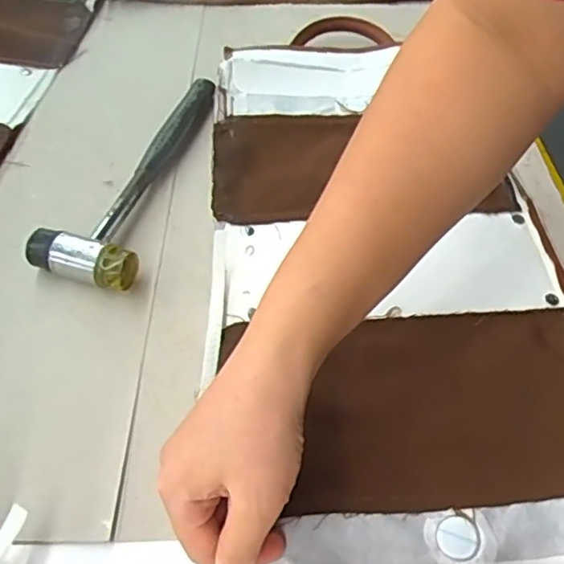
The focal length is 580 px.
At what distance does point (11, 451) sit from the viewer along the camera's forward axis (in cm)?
31.5

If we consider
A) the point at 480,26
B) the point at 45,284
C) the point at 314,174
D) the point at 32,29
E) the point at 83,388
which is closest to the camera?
the point at 480,26

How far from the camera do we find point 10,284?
0.390 m

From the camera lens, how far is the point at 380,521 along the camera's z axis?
29.3 centimetres

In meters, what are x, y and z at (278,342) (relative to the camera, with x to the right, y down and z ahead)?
(-0.002, 0.026, 0.253)

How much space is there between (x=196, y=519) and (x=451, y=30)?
0.254 meters

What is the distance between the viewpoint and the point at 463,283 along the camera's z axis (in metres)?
0.391

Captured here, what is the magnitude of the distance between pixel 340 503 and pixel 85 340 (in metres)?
0.184

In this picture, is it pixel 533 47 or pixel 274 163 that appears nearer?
pixel 533 47

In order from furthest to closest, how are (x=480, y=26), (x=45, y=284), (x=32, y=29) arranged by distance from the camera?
1. (x=32, y=29)
2. (x=45, y=284)
3. (x=480, y=26)

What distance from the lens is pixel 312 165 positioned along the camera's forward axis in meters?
0.466

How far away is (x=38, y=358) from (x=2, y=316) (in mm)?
43

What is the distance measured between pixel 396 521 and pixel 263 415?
0.104m

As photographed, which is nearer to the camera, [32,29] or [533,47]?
[533,47]

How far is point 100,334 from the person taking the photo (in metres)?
0.370

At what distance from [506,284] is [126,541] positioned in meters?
0.280

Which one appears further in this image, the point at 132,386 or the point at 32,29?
the point at 32,29

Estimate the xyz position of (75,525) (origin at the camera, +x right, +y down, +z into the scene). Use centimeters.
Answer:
(-10.4, 12.3, 29.4)

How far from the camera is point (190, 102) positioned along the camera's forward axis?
50.3 centimetres

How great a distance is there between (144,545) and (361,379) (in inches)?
5.83

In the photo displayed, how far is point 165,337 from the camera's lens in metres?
0.367

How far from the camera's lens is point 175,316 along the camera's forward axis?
0.379 meters

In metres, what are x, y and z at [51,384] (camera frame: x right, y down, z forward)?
(-0.135, 0.060, 0.343)
